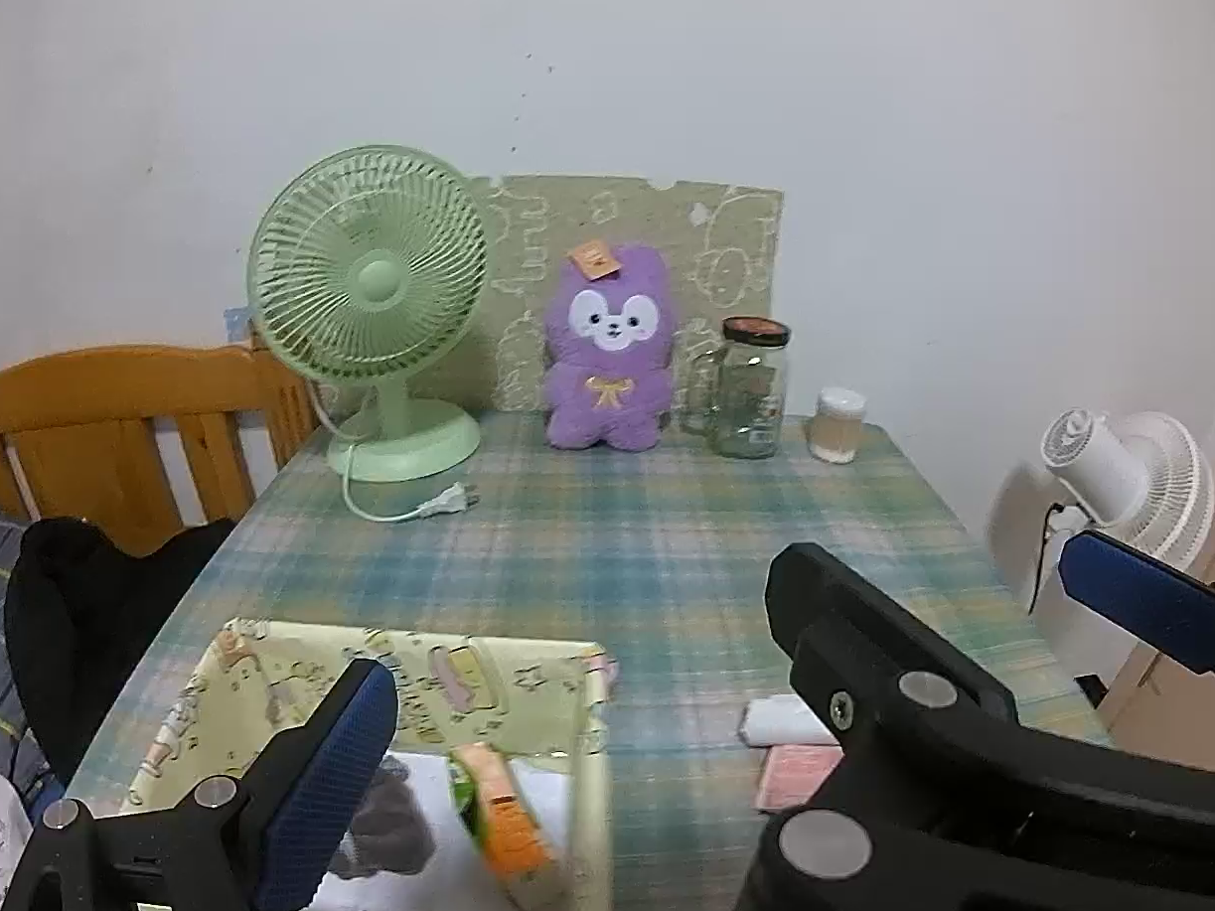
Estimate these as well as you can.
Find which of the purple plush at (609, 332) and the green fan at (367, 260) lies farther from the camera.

purple plush

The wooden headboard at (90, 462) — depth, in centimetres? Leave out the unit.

71.3

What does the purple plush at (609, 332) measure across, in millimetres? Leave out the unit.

128

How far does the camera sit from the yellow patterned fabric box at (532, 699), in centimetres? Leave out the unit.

28.1

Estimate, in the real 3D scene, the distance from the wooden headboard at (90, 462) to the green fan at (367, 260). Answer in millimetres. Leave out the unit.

709

